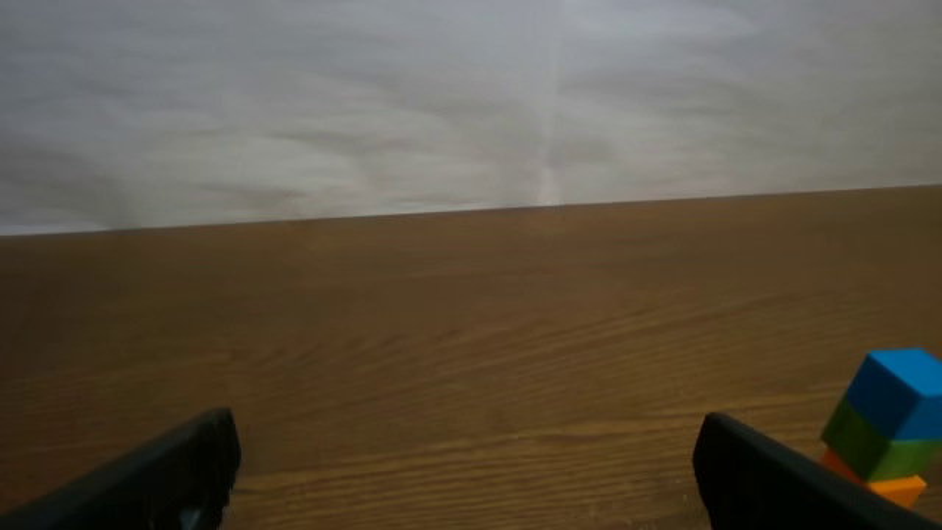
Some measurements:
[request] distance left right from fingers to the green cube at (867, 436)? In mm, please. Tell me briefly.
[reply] 181 mm to the right, roughly.
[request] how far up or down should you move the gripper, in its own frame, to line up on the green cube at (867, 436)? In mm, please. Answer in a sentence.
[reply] It's 93 mm down.
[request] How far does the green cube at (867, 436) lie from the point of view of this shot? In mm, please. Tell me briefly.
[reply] Roughly 218 mm from the viewpoint.
